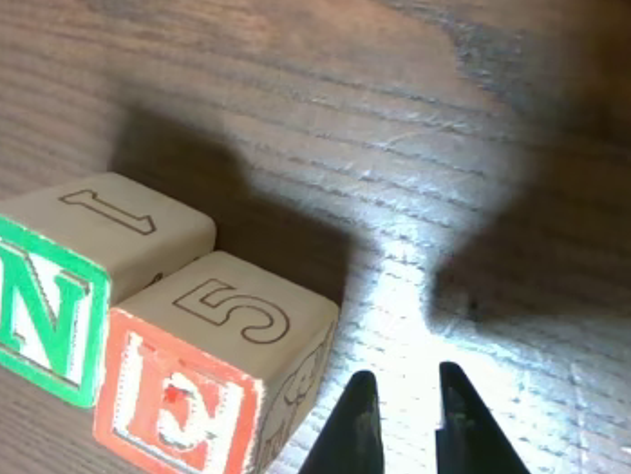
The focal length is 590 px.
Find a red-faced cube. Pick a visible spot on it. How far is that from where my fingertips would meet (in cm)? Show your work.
Where the fingertips would meet: pixel (388, 418), depth ~ 9.5 cm
Red-faced cube: pixel (221, 333), depth ~ 9.6 cm
Ahead = object depth - fingertip depth = 9.6 - 9.5 = 0.1 cm
Right of the fingertips ~ -2.7 cm
Down from the fingertips ~ -1.3 cm
Total distance = sqrt(ahead**2 + right**2 + down**2) = sqrt(0.1**2 + (-2.7)**2 + (-1.3)**2) = 3.0 cm
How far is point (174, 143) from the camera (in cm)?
12.0
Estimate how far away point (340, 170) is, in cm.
10.9
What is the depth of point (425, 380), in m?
0.114
